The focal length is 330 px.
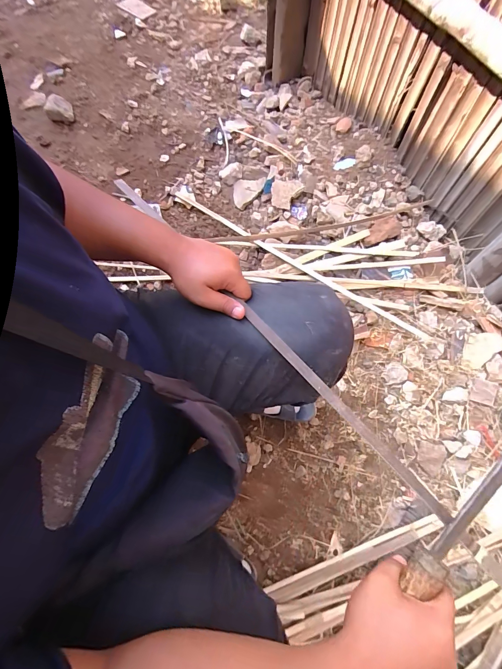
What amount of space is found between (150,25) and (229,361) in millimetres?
1626

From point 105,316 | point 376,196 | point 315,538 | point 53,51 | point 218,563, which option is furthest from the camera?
point 53,51

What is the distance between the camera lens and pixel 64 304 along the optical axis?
0.829ft

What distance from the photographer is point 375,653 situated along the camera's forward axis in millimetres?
282

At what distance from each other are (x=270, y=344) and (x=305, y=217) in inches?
25.89

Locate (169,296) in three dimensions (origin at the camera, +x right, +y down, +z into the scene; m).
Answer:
(-0.121, -0.056, 0.496)

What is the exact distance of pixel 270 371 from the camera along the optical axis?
0.436m

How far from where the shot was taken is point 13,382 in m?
0.215

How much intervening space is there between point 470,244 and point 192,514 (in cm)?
93.2

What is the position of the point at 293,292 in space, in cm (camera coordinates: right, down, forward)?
(5.8, -5.8, 45.3)

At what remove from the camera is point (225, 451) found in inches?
13.13

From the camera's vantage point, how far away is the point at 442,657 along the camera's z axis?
27.5cm

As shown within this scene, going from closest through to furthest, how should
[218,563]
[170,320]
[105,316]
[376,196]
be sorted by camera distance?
[105,316], [218,563], [170,320], [376,196]

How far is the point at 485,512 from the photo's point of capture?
673mm

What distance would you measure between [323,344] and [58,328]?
0.985 feet

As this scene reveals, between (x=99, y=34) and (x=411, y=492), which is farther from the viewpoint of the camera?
(x=99, y=34)

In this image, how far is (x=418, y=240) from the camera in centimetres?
90.9

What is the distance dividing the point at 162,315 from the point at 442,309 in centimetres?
70.5

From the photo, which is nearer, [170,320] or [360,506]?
[170,320]

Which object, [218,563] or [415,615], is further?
[218,563]

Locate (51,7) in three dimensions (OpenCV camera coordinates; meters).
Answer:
(-0.870, -1.431, 1.461)

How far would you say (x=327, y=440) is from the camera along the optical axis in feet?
2.578

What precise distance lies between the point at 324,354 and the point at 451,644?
292 mm
